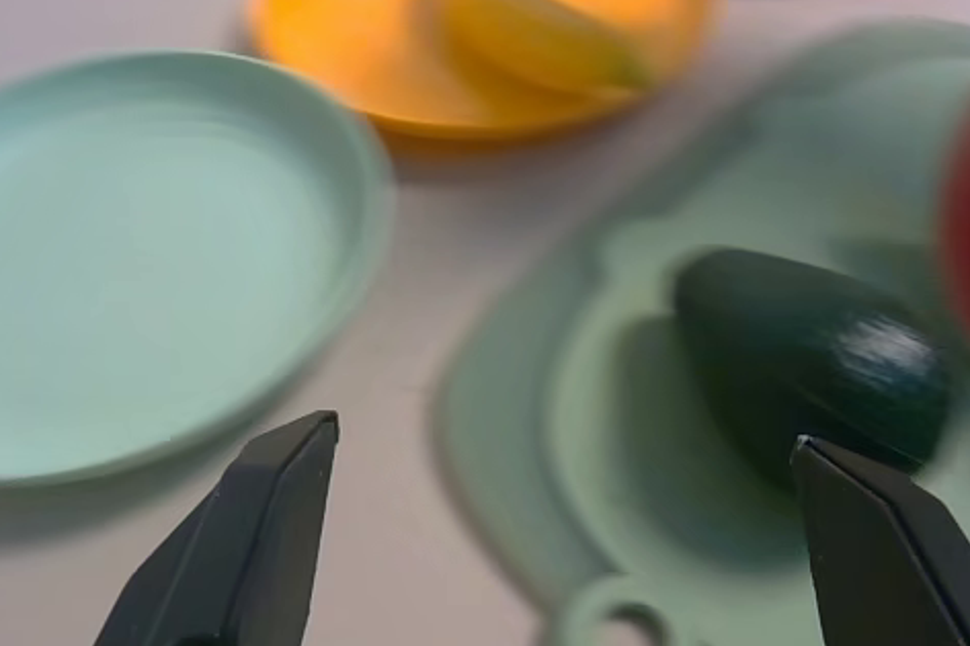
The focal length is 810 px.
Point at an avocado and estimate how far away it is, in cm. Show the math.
Pixel: (796, 347)
Opposite edges: (693, 373), (940, 349)
Size in pixels = √((940 - 693)² + (373 - 349)²) = 248 px
Physical size ≈ 5.9 cm
Distance = focal length × physical size / size in pixels = 810 × 5.9 / 248 = 19.3 cm
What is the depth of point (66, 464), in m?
0.231
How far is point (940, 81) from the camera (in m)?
0.332
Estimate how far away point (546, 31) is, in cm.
31.3
